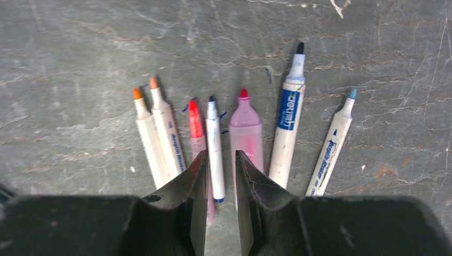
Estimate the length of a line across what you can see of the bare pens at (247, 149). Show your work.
Actual size ≈ 2.3 cm
Endpoints: (230, 150), (262, 149)
Size in pixels = √((262 − 230)² + (150 − 149)²) = 32 px
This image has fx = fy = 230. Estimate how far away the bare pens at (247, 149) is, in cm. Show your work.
Distance = focal length × actual size / size in pixels = 230 × 2.3 / 32 = 16.5 cm
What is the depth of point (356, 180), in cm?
19.8
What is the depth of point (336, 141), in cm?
17.2
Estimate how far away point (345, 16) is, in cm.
15.3
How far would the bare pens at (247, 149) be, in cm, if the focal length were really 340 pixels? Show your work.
Distance = focal length × actual size / size in pixels = 340 × 2.3 / 32 = 24.4 cm
